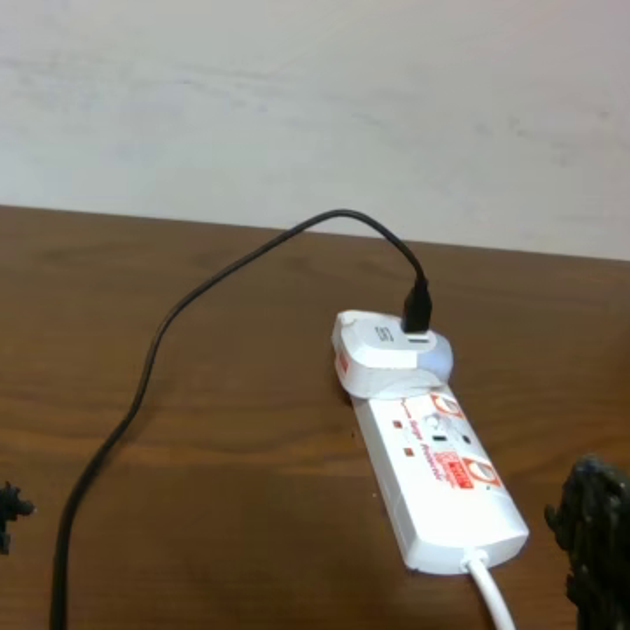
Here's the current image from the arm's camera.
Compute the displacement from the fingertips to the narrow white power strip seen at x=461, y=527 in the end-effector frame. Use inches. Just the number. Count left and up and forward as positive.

[-3.7, -5.4, +5.3]

